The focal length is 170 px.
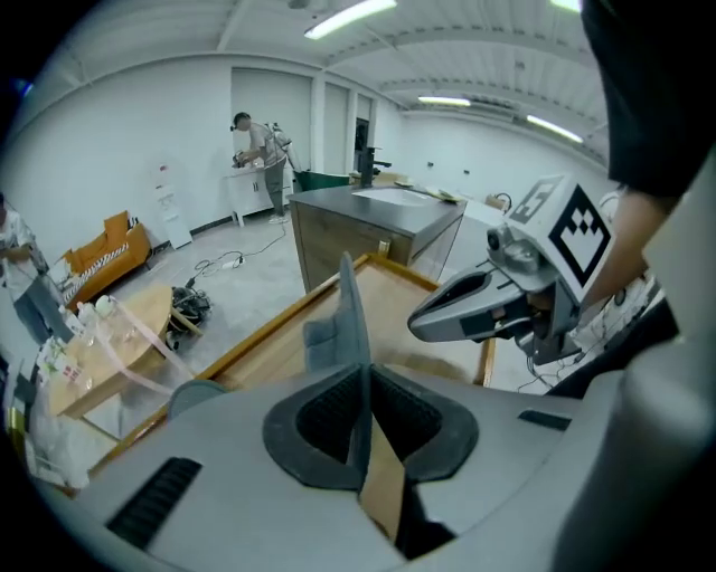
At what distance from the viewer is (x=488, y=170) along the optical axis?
3338mm

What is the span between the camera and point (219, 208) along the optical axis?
2.025 meters

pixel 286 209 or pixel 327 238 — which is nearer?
pixel 327 238

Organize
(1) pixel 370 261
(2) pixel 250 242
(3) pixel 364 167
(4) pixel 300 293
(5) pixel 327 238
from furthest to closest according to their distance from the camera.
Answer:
1. (2) pixel 250 242
2. (4) pixel 300 293
3. (3) pixel 364 167
4. (5) pixel 327 238
5. (1) pixel 370 261

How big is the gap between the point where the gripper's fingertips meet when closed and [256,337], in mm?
173

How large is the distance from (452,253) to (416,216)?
1336mm

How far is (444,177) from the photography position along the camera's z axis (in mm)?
4106

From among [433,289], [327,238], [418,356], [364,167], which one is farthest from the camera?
[364,167]

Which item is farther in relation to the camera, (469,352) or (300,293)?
(300,293)

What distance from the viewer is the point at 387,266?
1.161 feet

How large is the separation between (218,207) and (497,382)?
146.63 inches

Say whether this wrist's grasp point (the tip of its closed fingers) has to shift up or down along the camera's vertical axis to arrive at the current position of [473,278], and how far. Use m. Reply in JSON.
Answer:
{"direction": "up", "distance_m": 0.058}

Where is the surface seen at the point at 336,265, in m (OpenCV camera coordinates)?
(-0.086, -0.060, 0.545)

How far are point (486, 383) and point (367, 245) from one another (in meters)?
0.365

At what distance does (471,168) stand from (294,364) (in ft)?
18.198

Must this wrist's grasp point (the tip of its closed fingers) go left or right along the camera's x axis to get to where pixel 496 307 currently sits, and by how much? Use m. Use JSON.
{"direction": "right", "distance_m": 0.092}

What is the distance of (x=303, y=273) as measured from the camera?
0.723 m

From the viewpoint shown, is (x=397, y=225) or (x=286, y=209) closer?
(x=397, y=225)

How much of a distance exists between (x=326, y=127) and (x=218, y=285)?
3585 mm

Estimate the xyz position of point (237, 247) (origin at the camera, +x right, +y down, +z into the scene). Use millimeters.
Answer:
(-1406, -408, 1635)

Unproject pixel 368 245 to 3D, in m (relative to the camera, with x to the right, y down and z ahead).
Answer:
(0.015, -0.095, 0.412)

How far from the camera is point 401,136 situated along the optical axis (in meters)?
4.088

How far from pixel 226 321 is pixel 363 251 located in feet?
3.549

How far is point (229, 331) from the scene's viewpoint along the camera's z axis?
2.908 feet

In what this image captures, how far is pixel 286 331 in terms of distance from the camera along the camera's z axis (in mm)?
224

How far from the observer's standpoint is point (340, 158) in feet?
11.085

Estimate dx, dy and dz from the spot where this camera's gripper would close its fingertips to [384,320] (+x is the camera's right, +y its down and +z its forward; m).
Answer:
(0.026, 0.005, 0.153)
